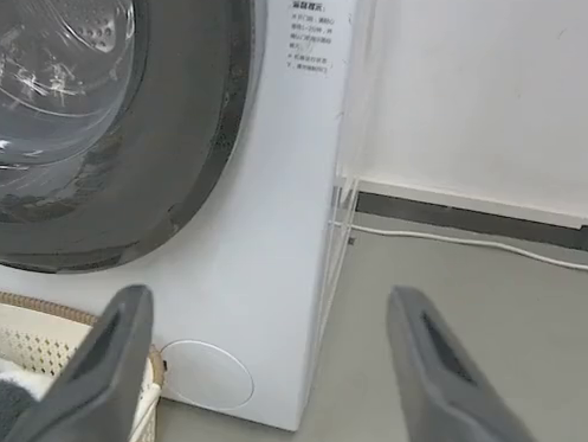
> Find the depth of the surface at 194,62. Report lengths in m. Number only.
0.40
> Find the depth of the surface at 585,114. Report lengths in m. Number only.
0.93
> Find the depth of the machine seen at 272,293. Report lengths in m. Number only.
0.54
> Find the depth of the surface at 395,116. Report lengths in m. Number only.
1.00
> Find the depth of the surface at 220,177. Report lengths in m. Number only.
0.49
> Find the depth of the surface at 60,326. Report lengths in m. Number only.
0.62
